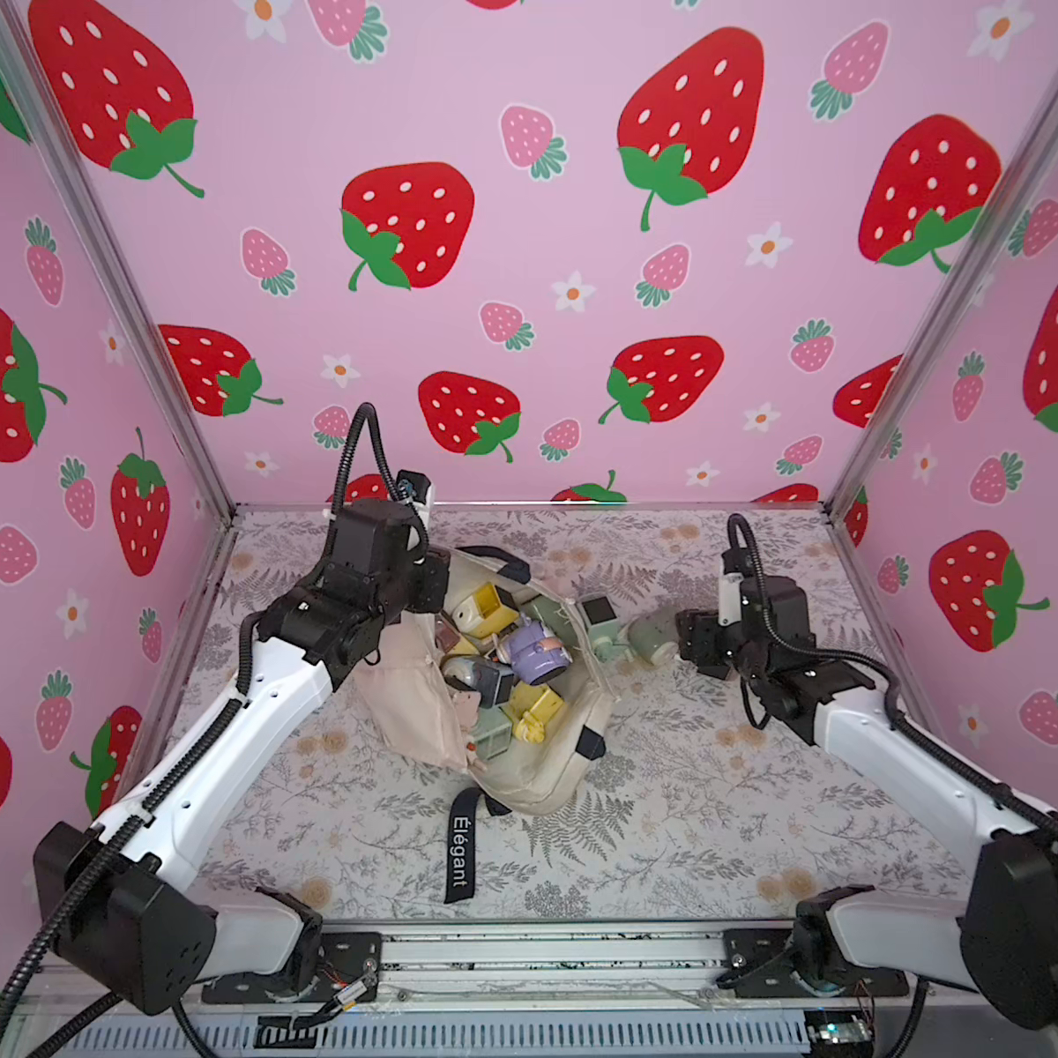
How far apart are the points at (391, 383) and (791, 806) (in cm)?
88.3
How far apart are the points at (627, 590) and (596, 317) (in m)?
0.448
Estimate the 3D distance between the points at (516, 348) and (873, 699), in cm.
71.9
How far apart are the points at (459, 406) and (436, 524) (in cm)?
22.9
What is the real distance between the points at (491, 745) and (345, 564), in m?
0.416
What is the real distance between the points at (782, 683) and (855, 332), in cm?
66.7
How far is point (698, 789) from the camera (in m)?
0.893
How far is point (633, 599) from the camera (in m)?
1.105
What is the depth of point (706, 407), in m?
1.106
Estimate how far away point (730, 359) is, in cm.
104.8
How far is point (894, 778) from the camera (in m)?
0.525
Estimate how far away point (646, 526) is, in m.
1.211
